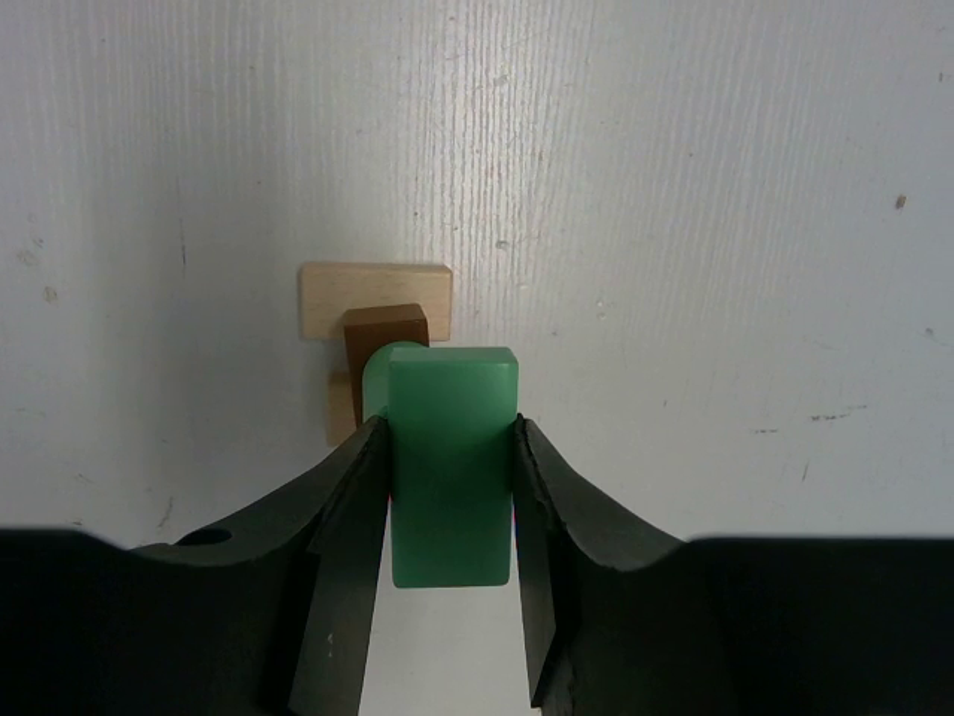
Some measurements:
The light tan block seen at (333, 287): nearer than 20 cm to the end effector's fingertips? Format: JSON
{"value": true}
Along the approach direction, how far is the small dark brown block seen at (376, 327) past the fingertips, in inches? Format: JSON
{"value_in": 2.3}
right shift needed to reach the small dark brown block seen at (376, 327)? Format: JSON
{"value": false}
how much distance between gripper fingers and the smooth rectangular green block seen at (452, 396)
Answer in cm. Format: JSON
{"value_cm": 1.7}
